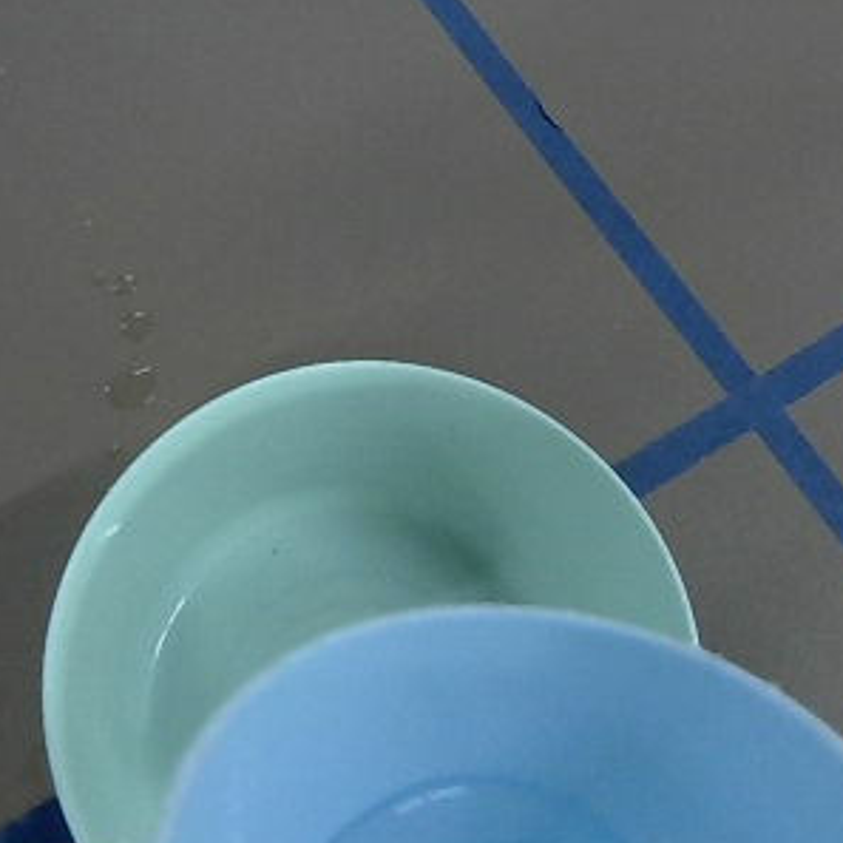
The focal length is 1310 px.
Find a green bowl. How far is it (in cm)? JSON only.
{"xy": [319, 500], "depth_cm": 28.1}
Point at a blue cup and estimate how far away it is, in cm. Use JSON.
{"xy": [464, 807], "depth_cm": 17.4}
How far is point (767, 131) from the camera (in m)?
0.36
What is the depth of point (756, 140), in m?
0.36
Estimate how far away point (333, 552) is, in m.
0.28
